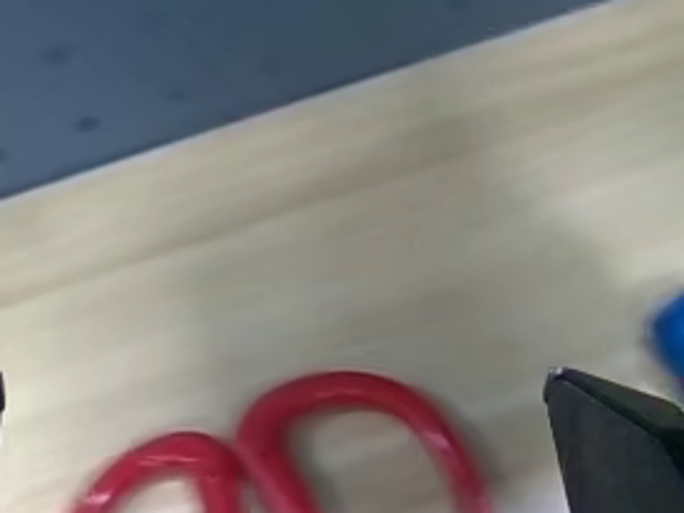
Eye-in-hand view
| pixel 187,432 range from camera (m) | 0.202 |
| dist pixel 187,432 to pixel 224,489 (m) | 0.015 |
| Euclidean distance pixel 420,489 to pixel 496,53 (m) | 0.109 |
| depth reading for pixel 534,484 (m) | 0.192 |
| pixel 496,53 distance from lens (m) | 0.247 |
